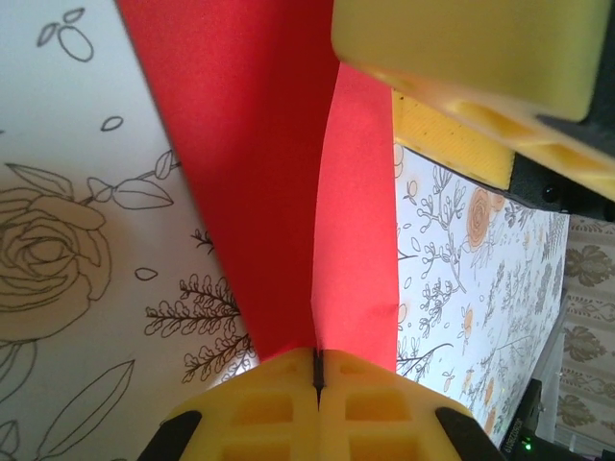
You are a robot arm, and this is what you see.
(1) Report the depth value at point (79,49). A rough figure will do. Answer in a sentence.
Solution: The depth is 6 cm.
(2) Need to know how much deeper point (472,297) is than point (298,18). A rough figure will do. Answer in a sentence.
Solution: That's about 16 cm.
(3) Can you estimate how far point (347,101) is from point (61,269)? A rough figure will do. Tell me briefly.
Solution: About 7 cm apart.
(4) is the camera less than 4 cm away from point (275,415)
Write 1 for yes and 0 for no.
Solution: 0
